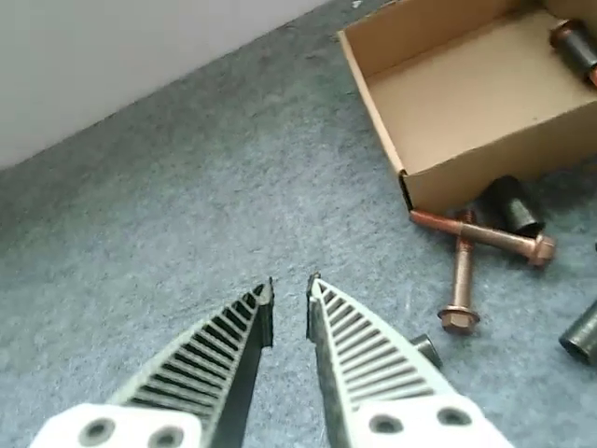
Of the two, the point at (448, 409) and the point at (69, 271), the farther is the point at (69, 271).
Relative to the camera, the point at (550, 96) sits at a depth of 26.8 cm.
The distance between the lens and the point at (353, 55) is 32.8 cm.
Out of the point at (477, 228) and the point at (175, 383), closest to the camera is the point at (175, 383).
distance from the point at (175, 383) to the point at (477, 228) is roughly 19.0 cm
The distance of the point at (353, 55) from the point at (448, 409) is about 29.8 cm.
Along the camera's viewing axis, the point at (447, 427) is 7.7 cm out.
